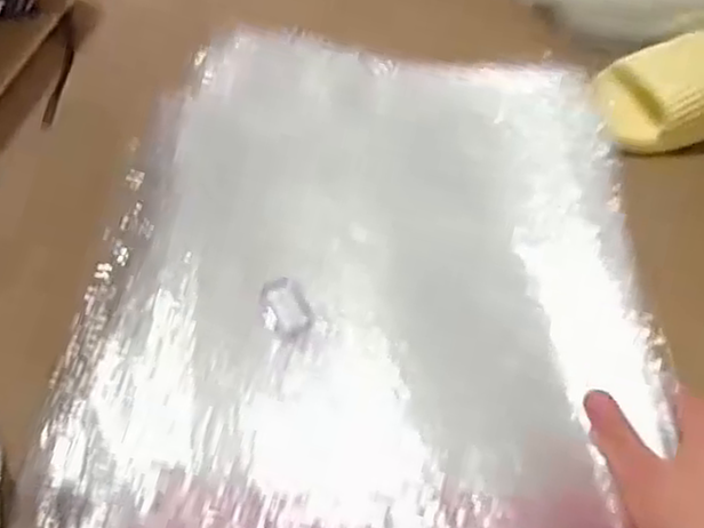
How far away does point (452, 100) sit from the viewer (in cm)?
65.7

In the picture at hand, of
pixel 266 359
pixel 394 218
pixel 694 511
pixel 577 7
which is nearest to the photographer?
pixel 694 511

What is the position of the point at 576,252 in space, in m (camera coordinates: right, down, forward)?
(0.158, -0.010, 0.588)

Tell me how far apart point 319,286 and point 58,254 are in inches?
9.06

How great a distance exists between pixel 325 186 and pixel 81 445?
24.2cm

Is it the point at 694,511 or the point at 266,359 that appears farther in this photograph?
the point at 266,359

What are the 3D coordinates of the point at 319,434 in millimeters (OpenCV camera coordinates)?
(-19, 98, 488)

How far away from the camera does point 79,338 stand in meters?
0.549

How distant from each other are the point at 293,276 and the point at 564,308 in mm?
183

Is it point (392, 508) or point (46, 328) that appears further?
point (46, 328)

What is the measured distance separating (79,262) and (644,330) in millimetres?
420

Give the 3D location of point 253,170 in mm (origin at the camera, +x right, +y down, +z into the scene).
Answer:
(-72, -68, 592)

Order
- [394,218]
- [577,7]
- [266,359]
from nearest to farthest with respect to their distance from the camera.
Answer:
[266,359] → [394,218] → [577,7]

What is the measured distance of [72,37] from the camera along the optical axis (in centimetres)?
74.3

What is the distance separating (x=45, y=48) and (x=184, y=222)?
0.949 feet

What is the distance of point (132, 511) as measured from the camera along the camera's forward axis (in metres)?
0.457

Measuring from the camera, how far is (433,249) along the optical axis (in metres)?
0.578

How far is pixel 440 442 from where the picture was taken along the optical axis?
1.620 ft

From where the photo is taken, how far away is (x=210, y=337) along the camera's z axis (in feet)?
1.672

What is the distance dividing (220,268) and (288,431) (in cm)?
11.7

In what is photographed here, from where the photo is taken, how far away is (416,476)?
47.9 centimetres

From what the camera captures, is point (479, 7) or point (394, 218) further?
point (479, 7)

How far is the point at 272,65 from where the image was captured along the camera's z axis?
65.4 cm
